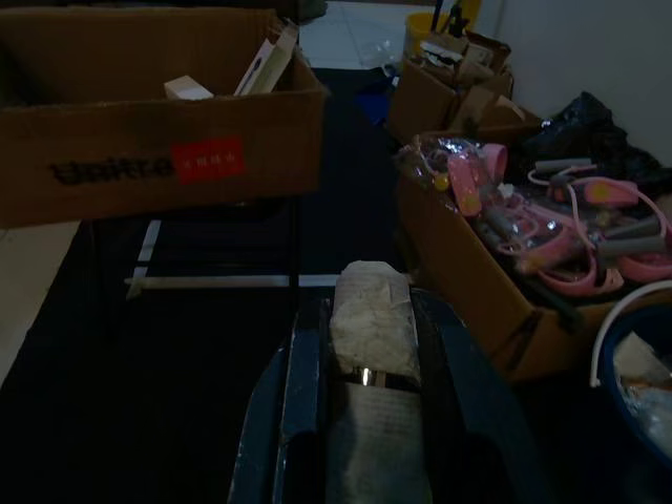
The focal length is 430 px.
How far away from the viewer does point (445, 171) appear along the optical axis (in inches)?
31.40

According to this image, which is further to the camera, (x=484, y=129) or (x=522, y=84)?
(x=522, y=84)

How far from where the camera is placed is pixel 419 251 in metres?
0.932

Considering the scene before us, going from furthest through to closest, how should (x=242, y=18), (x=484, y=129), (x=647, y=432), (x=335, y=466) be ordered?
(x=484, y=129) → (x=242, y=18) → (x=647, y=432) → (x=335, y=466)

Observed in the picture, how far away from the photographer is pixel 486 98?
1123 mm

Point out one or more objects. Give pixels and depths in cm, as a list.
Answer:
- crumpled pale paper wrapper (372, 336): 8.6 cm

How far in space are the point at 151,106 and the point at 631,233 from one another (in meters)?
0.734

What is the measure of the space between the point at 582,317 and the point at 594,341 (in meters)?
0.105

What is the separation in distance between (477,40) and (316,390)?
1.447 m

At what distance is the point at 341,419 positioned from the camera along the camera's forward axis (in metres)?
0.076

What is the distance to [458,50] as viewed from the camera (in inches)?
47.81

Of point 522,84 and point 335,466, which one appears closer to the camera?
point 335,466

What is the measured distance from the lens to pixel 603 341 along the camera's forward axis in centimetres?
63.9

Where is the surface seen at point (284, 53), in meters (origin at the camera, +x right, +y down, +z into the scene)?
(-0.081, -0.300, 0.658)

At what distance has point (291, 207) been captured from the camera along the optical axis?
839 millimetres

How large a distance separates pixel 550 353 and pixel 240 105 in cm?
60.7

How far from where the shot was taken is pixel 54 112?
474 mm

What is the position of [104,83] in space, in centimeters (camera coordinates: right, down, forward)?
(-40.3, -28.4, 73.6)
